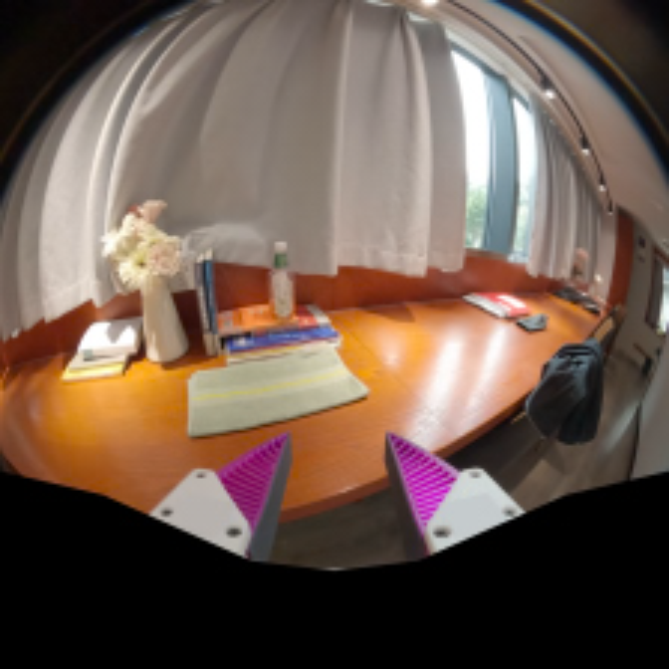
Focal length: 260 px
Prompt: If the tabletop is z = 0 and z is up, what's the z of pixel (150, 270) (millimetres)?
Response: 250 millimetres

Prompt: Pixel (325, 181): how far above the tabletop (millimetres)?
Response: 415 millimetres

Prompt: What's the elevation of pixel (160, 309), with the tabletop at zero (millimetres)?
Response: 136 millimetres

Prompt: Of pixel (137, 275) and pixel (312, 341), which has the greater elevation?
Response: pixel (137, 275)

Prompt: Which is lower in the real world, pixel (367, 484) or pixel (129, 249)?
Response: pixel (367, 484)

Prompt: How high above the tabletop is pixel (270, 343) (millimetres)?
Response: 26 millimetres

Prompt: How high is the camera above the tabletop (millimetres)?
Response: 347 millimetres

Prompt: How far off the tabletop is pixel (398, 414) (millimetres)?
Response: 0 millimetres

